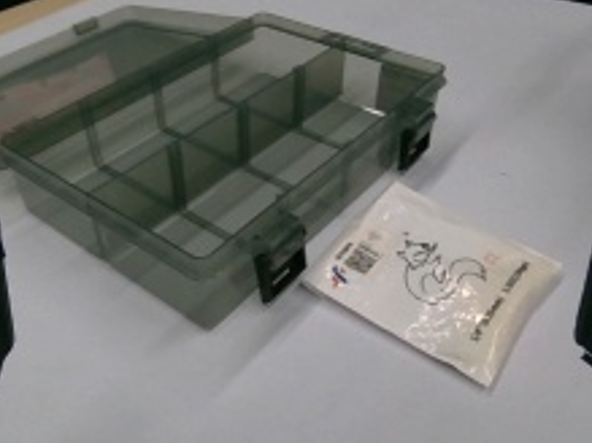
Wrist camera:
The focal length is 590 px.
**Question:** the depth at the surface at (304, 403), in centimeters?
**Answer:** 20.8 cm

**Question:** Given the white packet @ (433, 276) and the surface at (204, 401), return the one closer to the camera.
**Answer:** The surface at (204, 401)

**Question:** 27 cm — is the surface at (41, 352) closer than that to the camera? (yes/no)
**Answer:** Yes

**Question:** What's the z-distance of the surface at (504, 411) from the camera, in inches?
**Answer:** 8.3 in

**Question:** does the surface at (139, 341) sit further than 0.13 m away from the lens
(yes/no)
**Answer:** Yes

